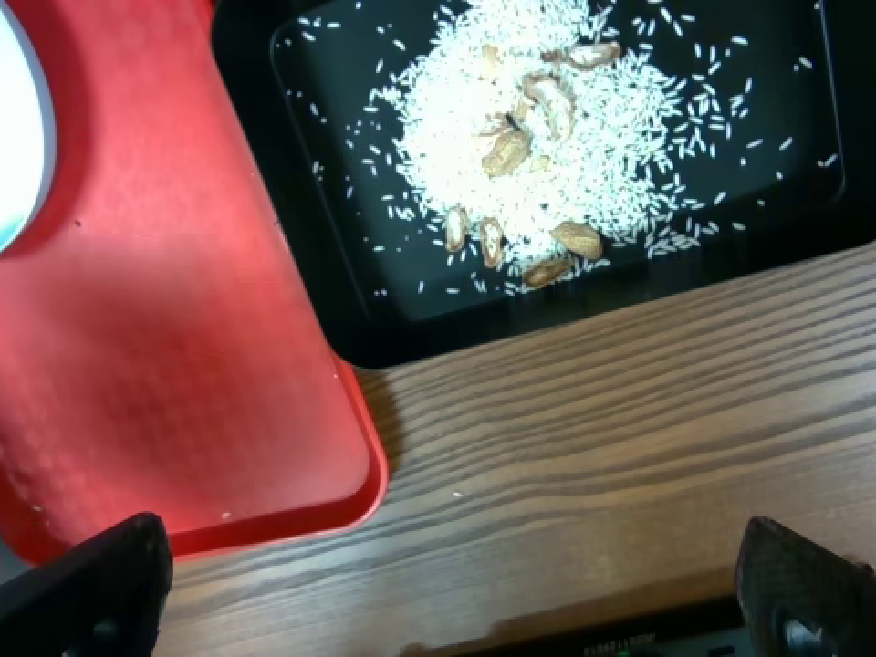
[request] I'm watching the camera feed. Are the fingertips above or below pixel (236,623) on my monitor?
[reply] above
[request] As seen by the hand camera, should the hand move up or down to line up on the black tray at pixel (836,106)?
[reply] up
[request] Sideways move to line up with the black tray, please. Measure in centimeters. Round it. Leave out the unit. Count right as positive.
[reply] 17
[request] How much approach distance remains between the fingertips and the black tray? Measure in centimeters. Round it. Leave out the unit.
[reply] 21
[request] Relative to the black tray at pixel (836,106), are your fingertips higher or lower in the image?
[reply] lower
